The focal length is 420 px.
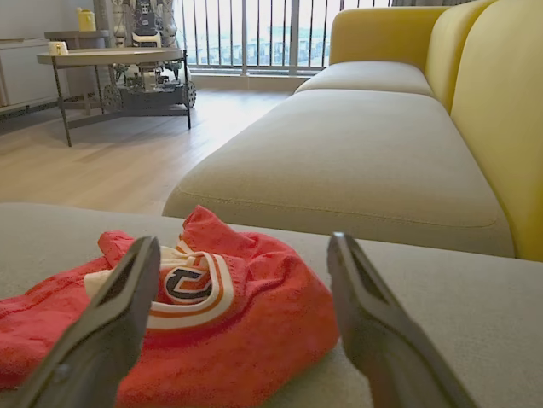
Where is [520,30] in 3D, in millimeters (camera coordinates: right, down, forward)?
(481, -336, 851)

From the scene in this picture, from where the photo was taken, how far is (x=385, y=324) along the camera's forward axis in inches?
3.08

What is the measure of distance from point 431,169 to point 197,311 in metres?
0.631

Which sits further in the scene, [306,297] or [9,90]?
[9,90]

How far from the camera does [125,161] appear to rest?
1924 mm

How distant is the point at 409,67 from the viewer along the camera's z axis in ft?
8.014

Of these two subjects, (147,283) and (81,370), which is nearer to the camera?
(81,370)

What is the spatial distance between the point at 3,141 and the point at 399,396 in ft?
8.757

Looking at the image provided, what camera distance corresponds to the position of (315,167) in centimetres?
73.5

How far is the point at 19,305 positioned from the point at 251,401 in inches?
8.42

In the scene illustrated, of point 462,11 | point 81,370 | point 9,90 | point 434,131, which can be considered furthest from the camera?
point 9,90

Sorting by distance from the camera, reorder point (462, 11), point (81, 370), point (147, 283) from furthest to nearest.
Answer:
point (462, 11) > point (147, 283) > point (81, 370)

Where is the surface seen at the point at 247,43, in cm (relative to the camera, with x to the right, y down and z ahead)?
(-23.2, -151.8, 401.4)

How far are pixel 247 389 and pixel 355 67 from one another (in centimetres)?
235.9

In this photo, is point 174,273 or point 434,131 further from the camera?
point 434,131

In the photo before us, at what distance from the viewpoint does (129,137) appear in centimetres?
233.6

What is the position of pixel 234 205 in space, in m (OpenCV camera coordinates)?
(-0.060, 0.002, 0.677)

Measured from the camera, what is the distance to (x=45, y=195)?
155.3cm

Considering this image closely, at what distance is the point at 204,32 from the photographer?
13.363 feet

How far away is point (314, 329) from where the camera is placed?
0.265 meters

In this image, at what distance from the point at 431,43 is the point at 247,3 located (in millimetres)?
2040

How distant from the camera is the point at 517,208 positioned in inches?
26.32

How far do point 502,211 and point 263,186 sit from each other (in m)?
0.372
